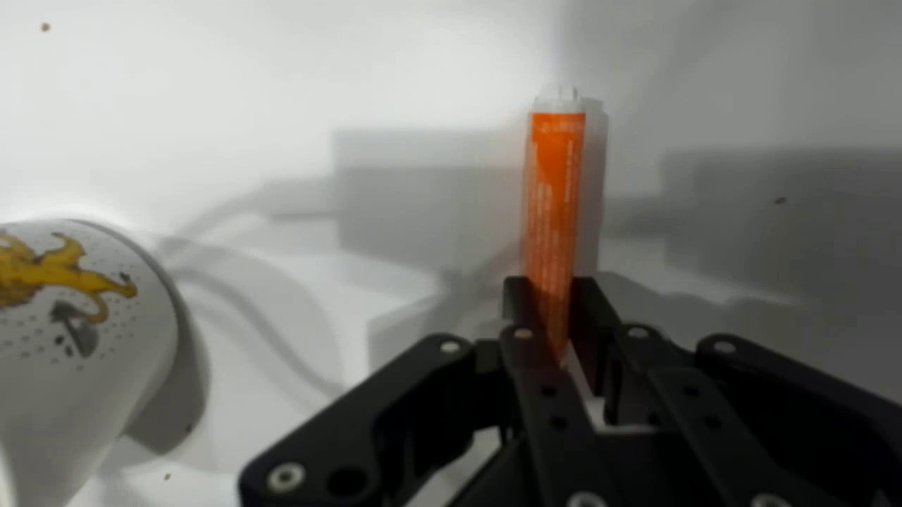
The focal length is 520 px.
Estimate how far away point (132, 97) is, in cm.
16.9
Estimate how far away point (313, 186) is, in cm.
17.7
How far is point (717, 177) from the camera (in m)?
0.178
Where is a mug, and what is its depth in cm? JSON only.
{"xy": [71, 379], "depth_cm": 12.8}
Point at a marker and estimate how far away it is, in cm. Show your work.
Position in the image: (554, 191)
Edge pixels: (524, 231), (577, 234)
Size in pixels = √((577 - 524)² + (234 - 231)²) = 53 px
Physical size ≈ 1.7 cm
Depth = focal length × physical size / size in pixels = 520 × 1.7 / 53 = 16.7 cm
